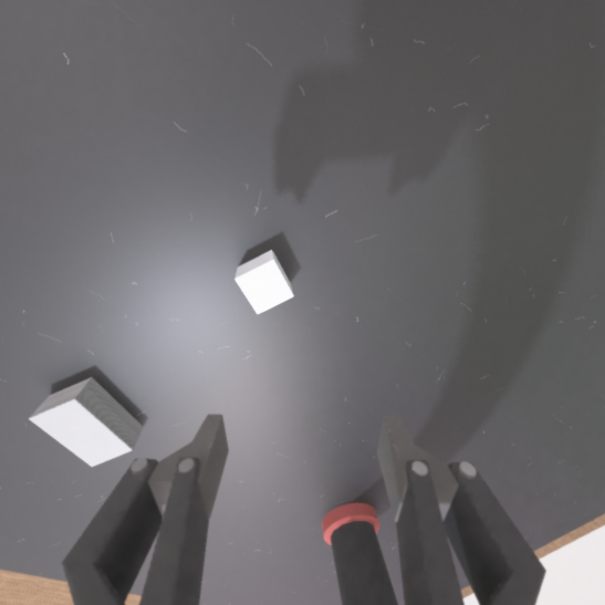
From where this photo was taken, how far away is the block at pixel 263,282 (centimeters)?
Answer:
22 centimeters
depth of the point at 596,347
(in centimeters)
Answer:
35 centimeters
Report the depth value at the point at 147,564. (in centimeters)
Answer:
43 centimeters
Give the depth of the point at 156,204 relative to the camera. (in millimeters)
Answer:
213 millimeters
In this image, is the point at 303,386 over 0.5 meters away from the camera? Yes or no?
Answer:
No
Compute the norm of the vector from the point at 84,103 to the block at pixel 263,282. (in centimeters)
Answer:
17 centimeters
